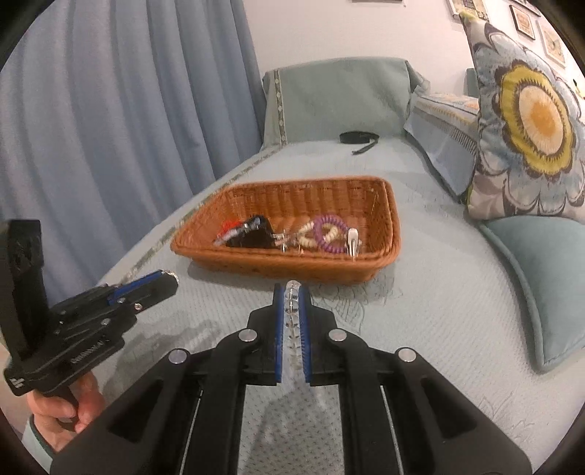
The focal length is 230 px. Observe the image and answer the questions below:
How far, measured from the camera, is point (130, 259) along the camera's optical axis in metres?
0.411

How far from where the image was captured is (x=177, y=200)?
72.5cm

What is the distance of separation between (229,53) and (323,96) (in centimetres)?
55.9

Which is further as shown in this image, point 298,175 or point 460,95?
point 460,95

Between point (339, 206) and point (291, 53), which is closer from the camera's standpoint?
point (339, 206)

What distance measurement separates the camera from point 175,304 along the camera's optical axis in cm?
26.8

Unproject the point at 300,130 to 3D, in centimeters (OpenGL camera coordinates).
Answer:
(4.8, 55.3, -106.9)

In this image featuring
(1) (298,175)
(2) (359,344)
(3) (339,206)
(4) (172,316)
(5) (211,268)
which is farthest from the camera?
(1) (298,175)

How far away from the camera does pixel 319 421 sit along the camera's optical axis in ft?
0.436

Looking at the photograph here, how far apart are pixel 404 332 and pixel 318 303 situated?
0.098m

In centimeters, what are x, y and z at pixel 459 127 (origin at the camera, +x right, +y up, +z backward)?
(40.5, 26.6, -38.2)

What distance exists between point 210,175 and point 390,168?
669 millimetres

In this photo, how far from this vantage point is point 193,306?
0.263 m

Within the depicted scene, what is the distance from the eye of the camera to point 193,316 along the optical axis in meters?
0.248

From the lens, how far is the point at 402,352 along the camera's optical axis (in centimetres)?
6.7

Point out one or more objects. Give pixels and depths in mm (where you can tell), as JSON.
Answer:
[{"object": "wicker basket", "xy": [388, 234], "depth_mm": 213}, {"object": "purple coil bracelet", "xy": [326, 234]}, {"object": "clear bead bracelet", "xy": [293, 303]}]

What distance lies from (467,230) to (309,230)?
27.4 centimetres

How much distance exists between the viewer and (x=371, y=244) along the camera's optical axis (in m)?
0.274
